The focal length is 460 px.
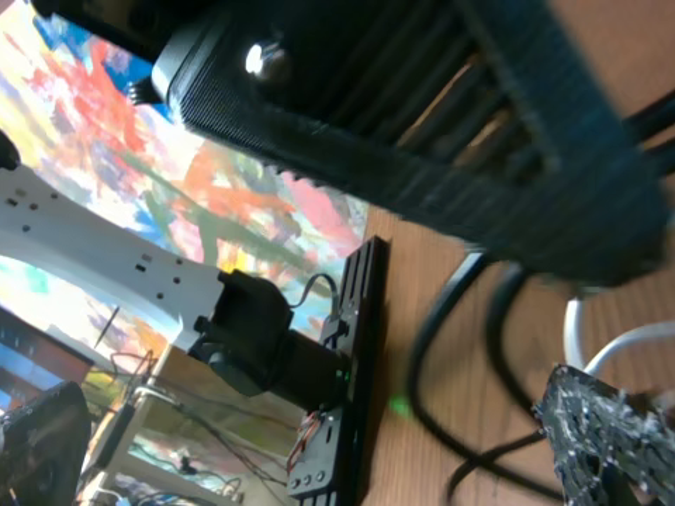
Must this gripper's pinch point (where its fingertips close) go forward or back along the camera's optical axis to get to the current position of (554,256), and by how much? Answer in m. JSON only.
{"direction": "back", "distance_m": 0.031}

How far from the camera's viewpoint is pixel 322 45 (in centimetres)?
7.4

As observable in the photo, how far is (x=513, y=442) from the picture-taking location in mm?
283

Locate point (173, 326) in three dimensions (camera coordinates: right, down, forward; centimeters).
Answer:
(-13.1, 5.9, 35.6)

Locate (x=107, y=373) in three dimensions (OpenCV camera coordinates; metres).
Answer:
(-0.814, 0.426, 1.552)

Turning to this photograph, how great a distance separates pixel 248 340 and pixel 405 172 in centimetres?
33.5

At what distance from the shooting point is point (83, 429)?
87 mm

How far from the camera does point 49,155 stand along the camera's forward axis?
1070mm

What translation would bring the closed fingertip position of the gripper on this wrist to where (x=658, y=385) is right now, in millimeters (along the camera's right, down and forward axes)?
(166, 31, 142)

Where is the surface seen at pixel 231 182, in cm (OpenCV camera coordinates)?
(-24.9, -16.6, 105.3)

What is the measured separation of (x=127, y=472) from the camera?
4.576 feet

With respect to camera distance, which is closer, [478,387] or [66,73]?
[478,387]

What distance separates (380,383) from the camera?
0.430 metres

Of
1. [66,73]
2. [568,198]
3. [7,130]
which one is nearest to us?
[568,198]

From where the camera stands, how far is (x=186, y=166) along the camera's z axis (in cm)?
104.1

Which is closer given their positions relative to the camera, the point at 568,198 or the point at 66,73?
the point at 568,198

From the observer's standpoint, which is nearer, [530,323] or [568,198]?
[568,198]

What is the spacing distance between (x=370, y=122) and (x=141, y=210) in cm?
120.9

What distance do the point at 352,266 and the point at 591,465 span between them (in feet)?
1.627

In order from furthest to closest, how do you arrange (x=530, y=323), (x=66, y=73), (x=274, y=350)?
(x=66, y=73)
(x=274, y=350)
(x=530, y=323)

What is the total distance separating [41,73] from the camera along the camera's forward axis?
3.015 ft

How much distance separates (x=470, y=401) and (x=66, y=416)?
29.6 cm

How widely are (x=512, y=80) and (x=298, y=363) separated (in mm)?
374

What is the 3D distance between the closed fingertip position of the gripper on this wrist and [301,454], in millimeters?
354

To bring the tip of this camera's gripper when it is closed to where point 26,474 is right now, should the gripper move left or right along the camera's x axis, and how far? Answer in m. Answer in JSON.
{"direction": "left", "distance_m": 0.044}

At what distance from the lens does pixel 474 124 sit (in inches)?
2.73

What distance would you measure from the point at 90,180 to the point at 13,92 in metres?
0.254
